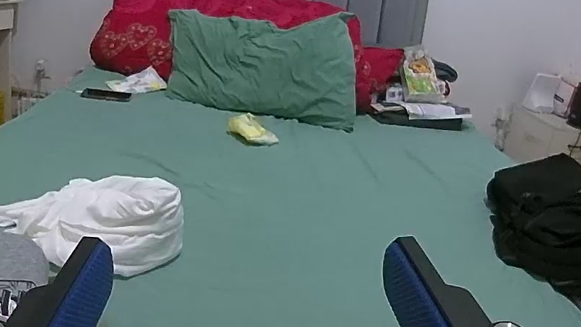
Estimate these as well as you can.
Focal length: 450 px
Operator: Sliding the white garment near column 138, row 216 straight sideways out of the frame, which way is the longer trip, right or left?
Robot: Right.
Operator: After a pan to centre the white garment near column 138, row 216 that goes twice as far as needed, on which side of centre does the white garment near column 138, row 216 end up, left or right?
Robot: Right.
